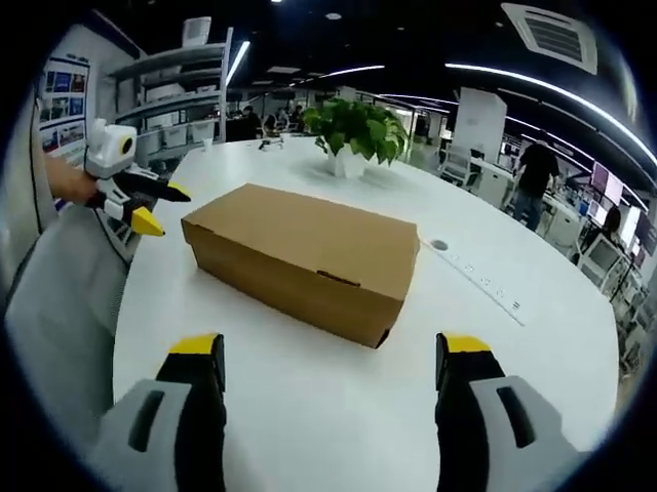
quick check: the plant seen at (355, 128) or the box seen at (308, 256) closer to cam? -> The box
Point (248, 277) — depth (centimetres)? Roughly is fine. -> 24 cm
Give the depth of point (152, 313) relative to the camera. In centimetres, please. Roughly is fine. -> 21 cm
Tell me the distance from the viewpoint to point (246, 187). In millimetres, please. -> 353 mm
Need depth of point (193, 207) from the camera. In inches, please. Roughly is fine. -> 19 in
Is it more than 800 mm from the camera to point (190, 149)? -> Yep
